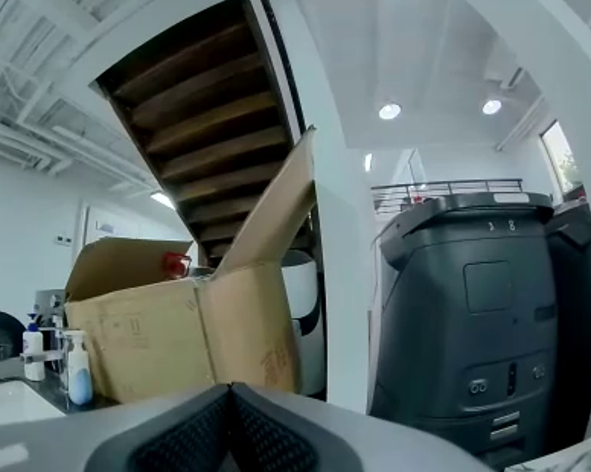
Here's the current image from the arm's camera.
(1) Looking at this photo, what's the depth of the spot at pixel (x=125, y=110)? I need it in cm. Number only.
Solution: 144.8
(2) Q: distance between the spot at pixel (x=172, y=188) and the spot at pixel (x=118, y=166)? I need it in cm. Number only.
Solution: 85.8
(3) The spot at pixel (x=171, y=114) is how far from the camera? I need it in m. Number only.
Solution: 1.560
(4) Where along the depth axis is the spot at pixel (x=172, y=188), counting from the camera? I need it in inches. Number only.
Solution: 78.9
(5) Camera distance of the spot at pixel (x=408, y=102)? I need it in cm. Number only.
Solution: 440.0
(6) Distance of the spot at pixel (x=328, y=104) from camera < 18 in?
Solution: no
